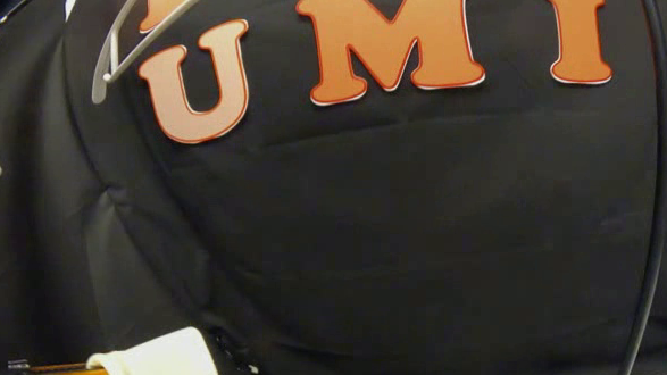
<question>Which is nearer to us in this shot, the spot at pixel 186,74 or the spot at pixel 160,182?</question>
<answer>the spot at pixel 186,74</answer>
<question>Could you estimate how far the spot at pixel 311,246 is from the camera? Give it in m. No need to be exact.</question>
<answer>0.95 meters</answer>
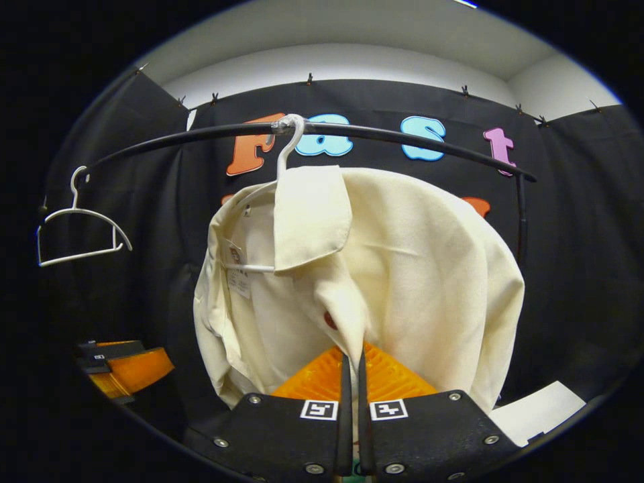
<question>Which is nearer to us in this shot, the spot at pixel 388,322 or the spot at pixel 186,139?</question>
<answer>the spot at pixel 388,322</answer>
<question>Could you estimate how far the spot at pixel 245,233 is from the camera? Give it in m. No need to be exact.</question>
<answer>0.28 meters</answer>
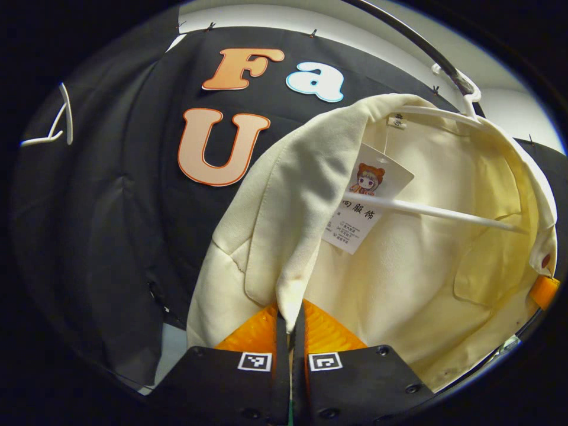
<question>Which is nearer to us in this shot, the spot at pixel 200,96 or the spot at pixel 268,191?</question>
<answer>the spot at pixel 268,191</answer>
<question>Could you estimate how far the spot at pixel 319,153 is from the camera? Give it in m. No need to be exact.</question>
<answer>0.12 meters</answer>
